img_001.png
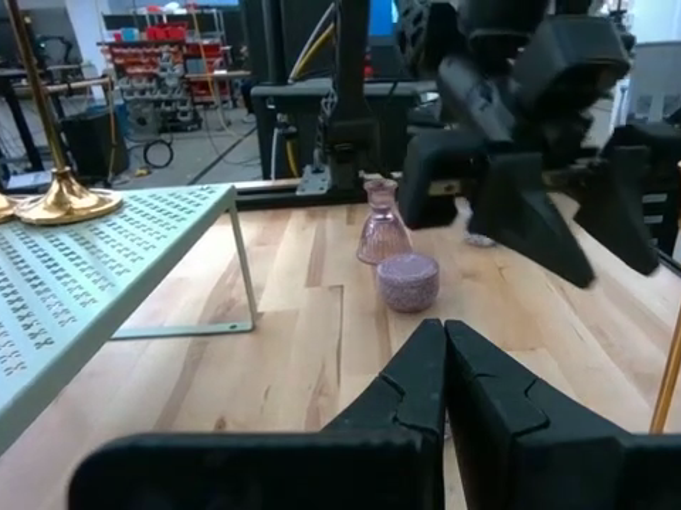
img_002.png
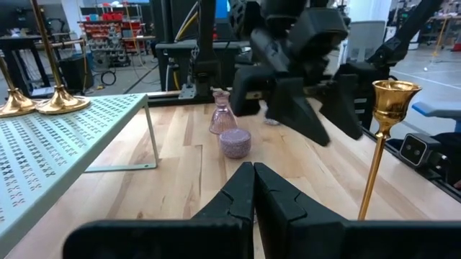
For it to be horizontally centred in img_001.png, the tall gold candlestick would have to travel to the right.
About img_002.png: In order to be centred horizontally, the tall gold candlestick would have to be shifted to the right.
